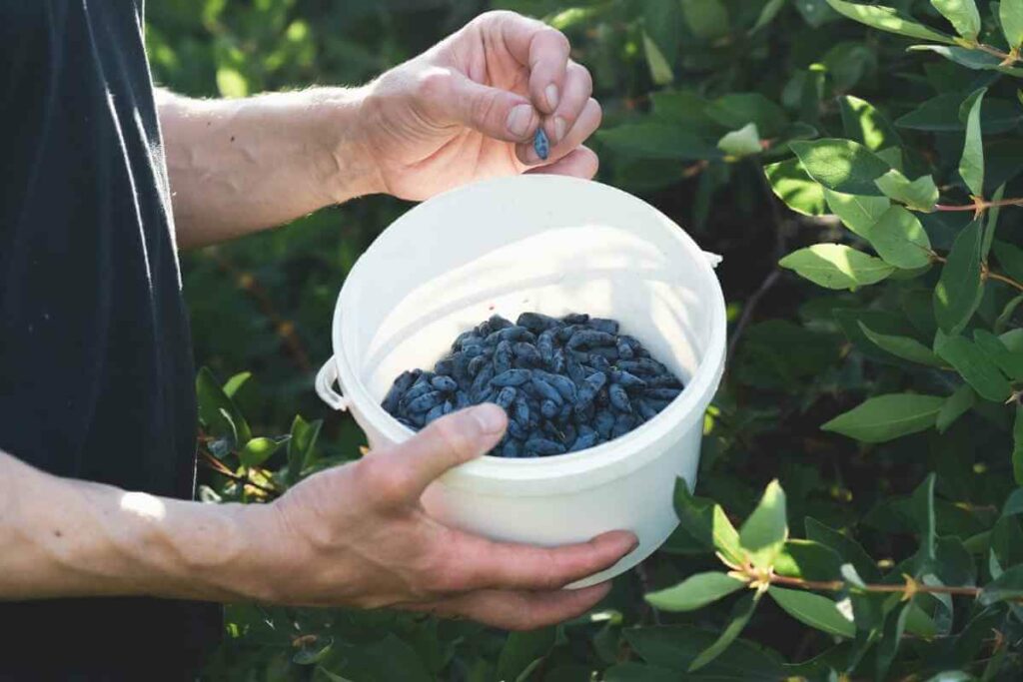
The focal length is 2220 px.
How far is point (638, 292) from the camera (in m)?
1.225
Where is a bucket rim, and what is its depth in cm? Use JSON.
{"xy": [573, 460], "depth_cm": 104.4}
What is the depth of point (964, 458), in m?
1.152
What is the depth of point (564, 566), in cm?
107.8
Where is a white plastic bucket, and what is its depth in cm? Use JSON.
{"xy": [549, 280], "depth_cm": 126.1}
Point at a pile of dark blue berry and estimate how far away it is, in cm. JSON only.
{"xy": [541, 382], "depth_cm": 113.9}
